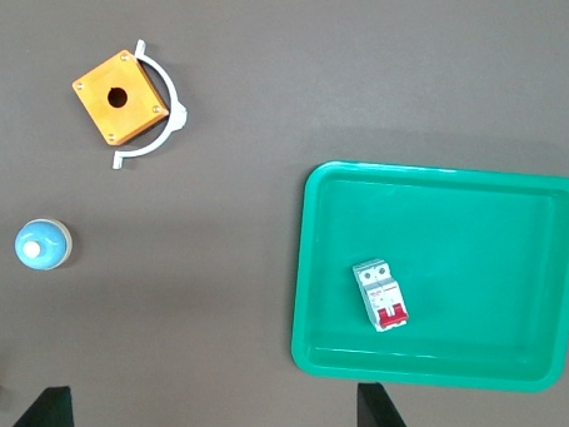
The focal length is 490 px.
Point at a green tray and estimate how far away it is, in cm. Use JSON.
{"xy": [482, 247], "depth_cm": 58.9}
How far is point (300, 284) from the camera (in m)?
0.576
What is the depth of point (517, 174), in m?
0.554
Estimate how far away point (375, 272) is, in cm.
55.8
